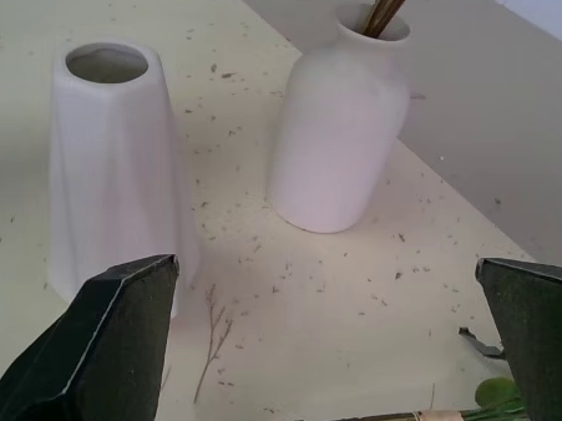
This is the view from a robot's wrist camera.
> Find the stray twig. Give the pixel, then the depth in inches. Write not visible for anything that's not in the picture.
(213,344), 11 inches
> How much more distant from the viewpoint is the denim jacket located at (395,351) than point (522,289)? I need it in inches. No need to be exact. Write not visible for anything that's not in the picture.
not visible
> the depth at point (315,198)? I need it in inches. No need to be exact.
13 inches
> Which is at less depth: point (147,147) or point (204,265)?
point (147,147)
